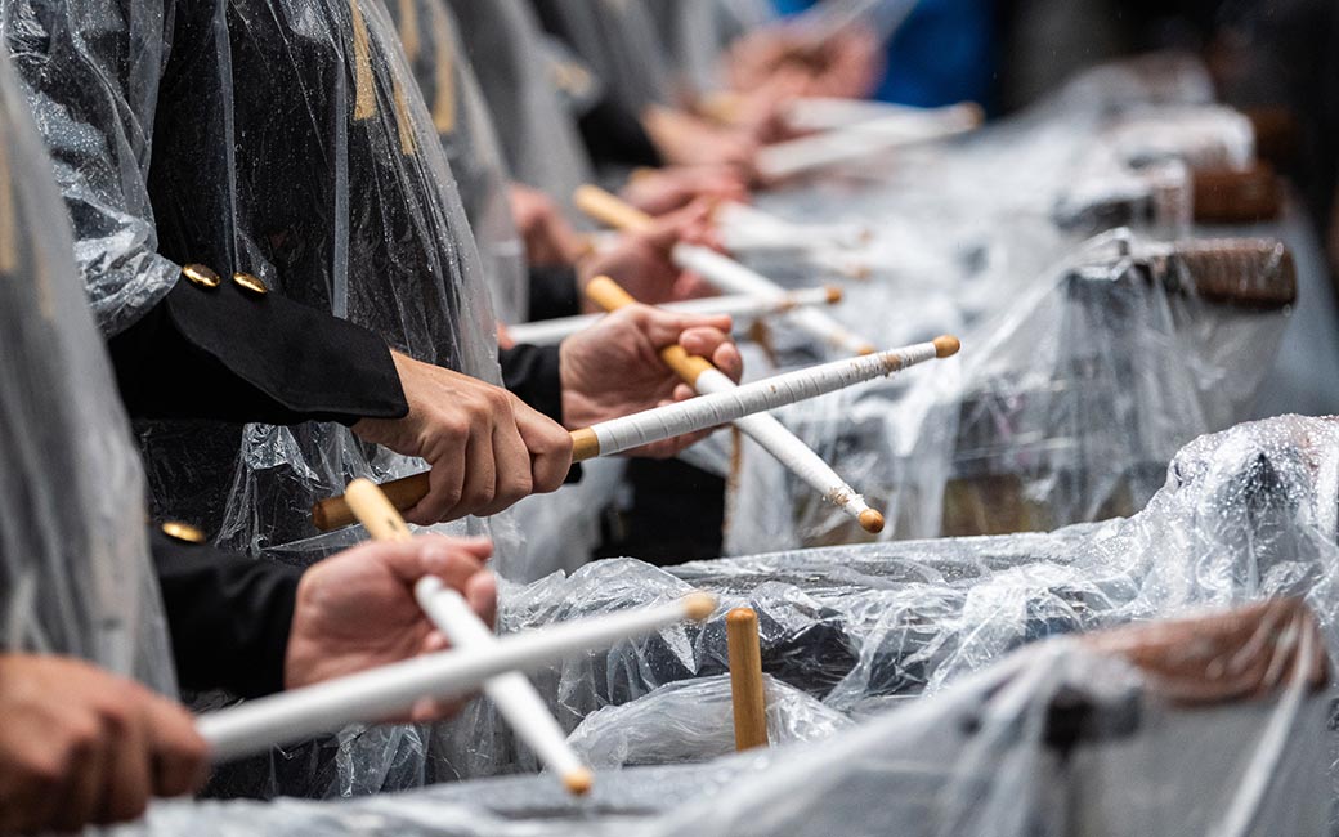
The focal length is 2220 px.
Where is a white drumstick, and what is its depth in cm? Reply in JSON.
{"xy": [425, 677], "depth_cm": 110.1}
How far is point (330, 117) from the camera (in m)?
1.50
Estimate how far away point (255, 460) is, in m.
1.47
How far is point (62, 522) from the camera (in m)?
1.13
